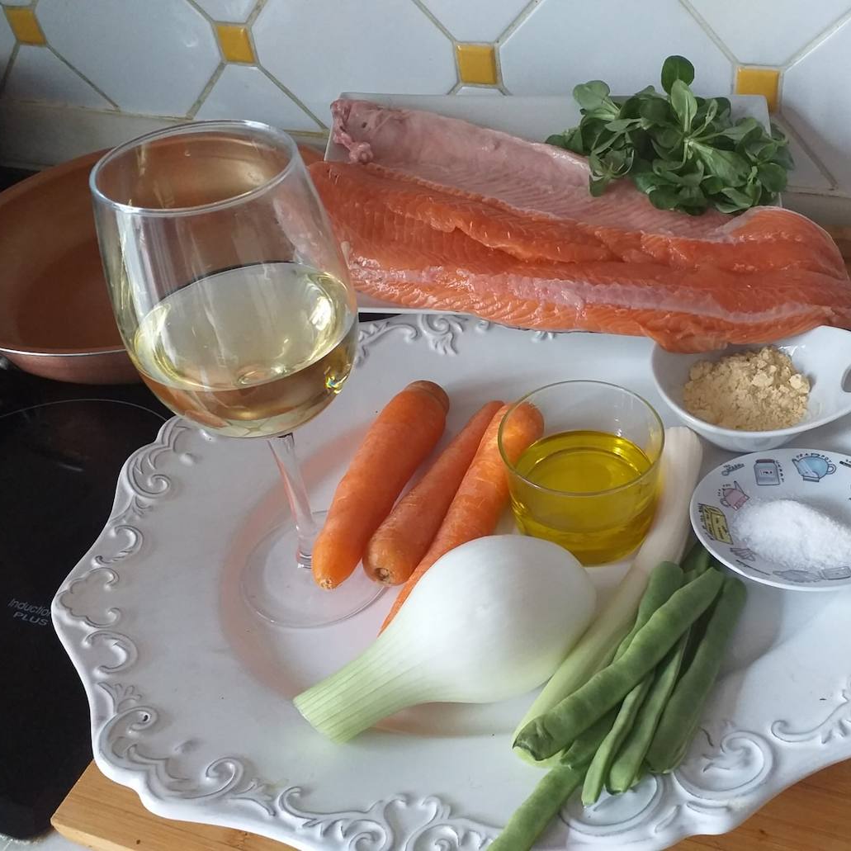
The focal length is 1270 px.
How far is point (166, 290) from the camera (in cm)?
48.9
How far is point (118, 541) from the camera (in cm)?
57.0
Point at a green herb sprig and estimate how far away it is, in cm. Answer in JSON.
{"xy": [677, 147], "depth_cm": 68.9}
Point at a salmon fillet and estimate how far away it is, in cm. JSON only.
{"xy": [580, 284], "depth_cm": 64.5}
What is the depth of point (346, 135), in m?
0.728
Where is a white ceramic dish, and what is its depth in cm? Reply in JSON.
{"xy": [502, 120], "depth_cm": 73.9}
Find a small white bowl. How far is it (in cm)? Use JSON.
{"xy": [810, 360], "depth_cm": 63.3}
